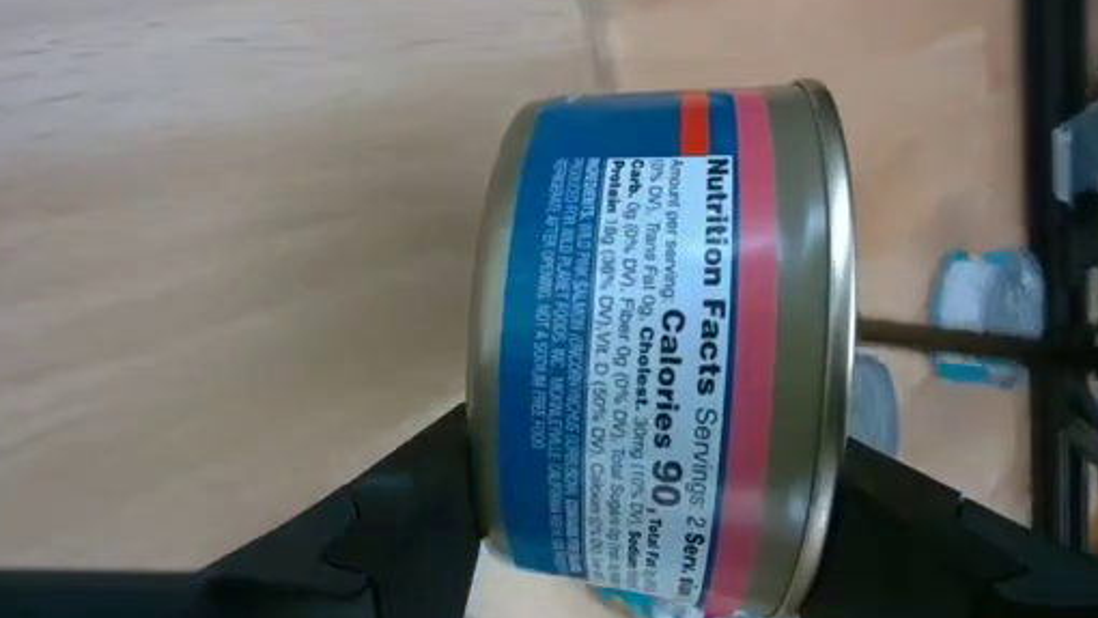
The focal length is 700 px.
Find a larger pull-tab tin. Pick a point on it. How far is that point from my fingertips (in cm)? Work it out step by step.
Where the fingertips would meet: pixel (604, 432), depth ≈ 11.0 cm
Larger pull-tab tin: pixel (666, 302), depth ≈ 7.7 cm
Forward = object depth - fingertip depth = 7.7 - 11.0 = -3.3 cm
Right of the fingertips ≈ 0.4 cm
Down from the fingertips ≈ -2.0 cm
Distance = √(forward² + right² + down²) = √((-3.3)² + 0.4² + (-2.0)²) = 3.9 cm
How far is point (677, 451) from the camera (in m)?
0.08
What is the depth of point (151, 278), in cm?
15.2
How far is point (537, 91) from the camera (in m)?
0.21
